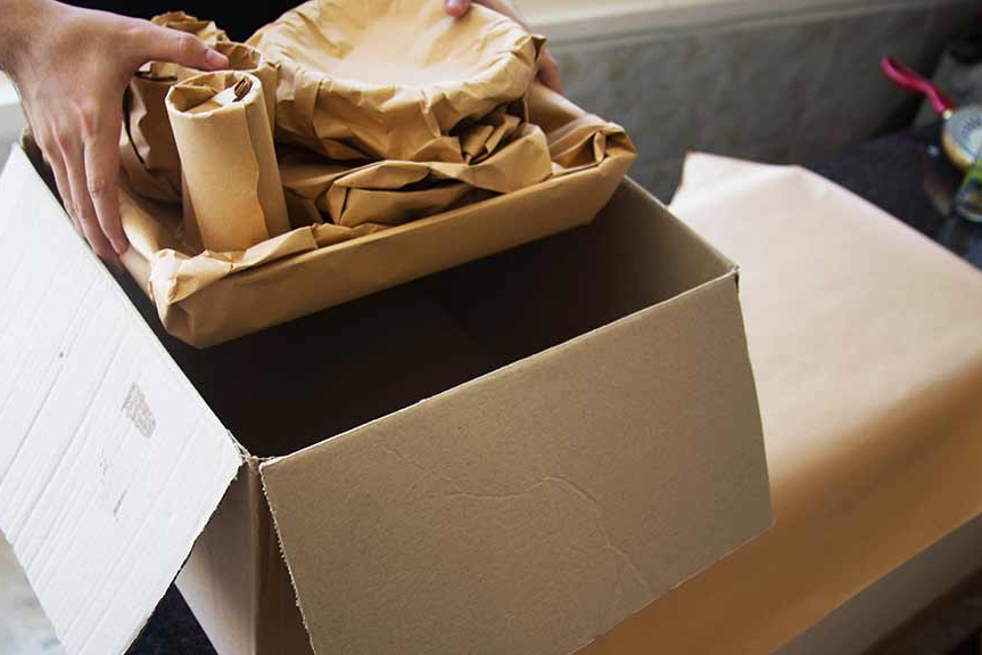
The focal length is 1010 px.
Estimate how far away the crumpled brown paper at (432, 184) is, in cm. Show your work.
Edges: (284, 193), (549, 156)
True size ≈ 17.7 cm
Size in the image = sqrt((549 - 284)^2 + (193 - 156)^2) = 268 px
Depth = focal length * true size / size in the image = 1010 * 17.7 / 268 = 66.7 cm
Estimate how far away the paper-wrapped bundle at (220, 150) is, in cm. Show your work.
Edges: (211, 72), (242, 251)
True size ≈ 10.9 cm
Size in the image = sqrt((242 - 211)^2 + (251 - 72)^2) = 182 px
Depth = focal length * true size / size in the image = 1010 * 10.9 / 182 = 60.5 cm
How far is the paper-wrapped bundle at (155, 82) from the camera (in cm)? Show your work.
Edges: (178, 12), (178, 204)
True size ≈ 12.9 cm
Size in the image = 204 - 12 = 192 px
Depth = focal length * true size / size in the image = 1010 * 12.9 / 192 = 67.9 cm
